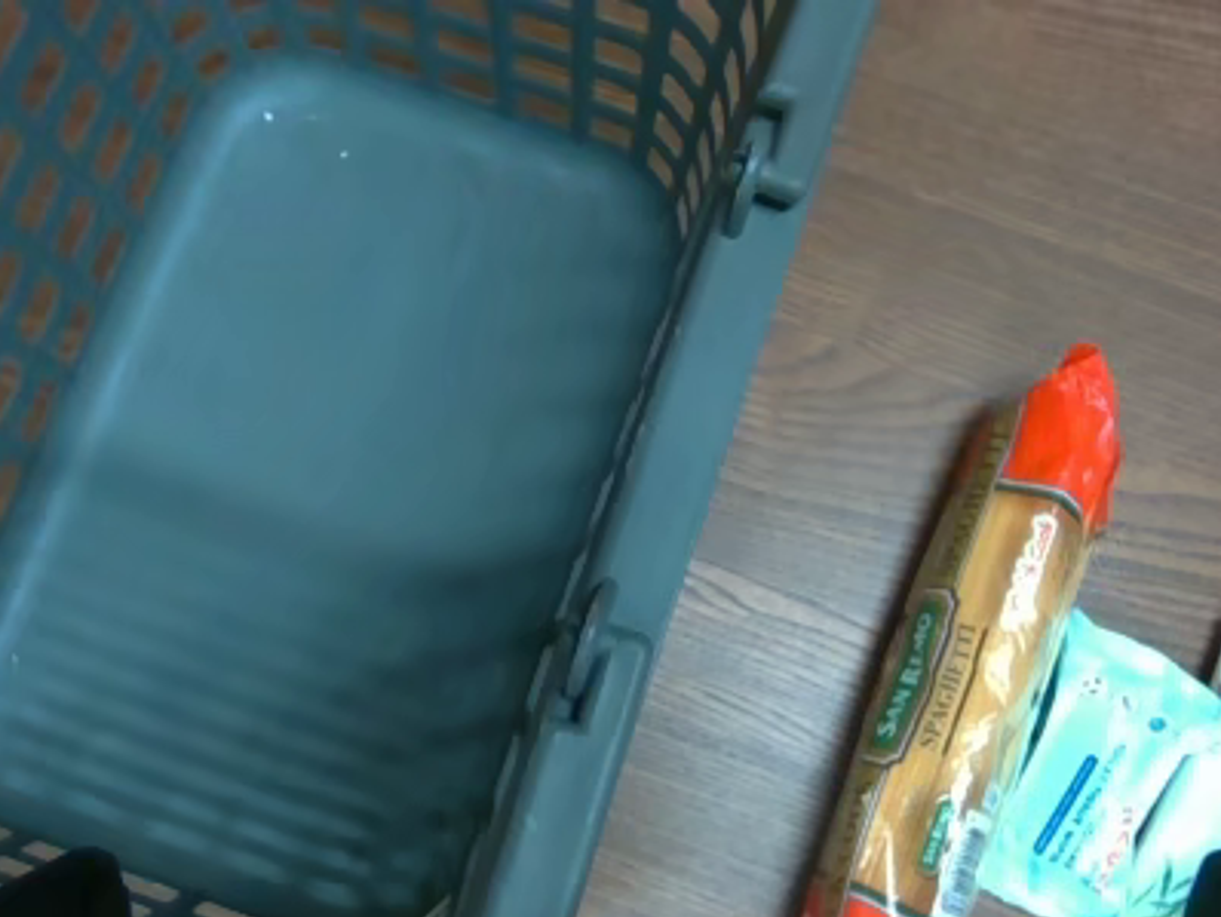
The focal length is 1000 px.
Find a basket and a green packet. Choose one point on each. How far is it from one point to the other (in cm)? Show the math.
Basket: pixel (216, 317), depth ≈ 44.3 cm
Green packet: pixel (1130, 716), depth ≈ 42.4 cm
Offset across the image ≈ 43.5 cm
Depth offset = 44.3 - 42.4 = 1.9 cm
Total distance = √(offset across the image² + depth offset²) = √(43.5² + 1.9²) = 43.5 cm
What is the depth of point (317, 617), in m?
0.425
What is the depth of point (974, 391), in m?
0.478
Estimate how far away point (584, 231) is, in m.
0.455
